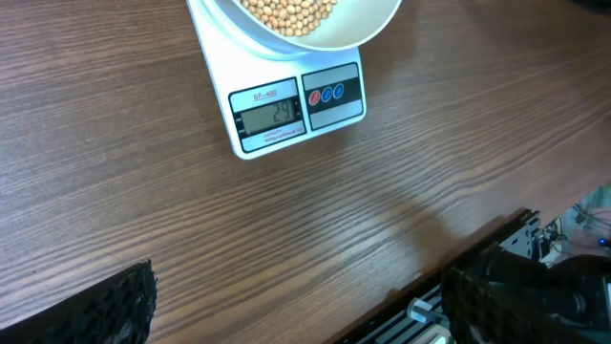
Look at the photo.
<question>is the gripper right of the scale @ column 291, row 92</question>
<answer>yes</answer>
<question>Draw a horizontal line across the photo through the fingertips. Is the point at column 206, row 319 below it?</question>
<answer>yes</answer>
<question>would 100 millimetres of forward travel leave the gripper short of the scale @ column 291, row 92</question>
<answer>yes</answer>
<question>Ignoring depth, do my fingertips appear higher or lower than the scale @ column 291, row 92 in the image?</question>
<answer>lower</answer>
